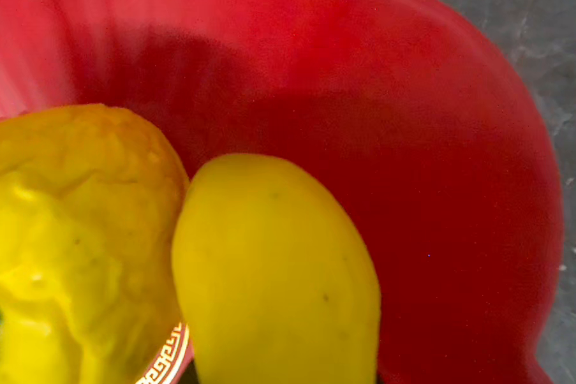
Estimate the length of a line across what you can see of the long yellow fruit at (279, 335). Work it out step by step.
Real span ≈ 3.2 cm
Edges: (191, 335), (378, 335)
Span in the image = 378 - 191 = 187 px
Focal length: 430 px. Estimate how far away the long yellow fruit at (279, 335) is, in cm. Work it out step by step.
Depth = focal length · real span / span in the image = 430 · 3.2 / 187 = 7.4 cm
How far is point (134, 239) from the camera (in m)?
0.090
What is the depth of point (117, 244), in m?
0.087
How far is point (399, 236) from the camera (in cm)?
11.5
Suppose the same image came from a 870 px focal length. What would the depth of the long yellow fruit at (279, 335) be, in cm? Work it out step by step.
Depth = focal length · real span / span in the image = 870 · 3.2 / 187 = 14.9 cm
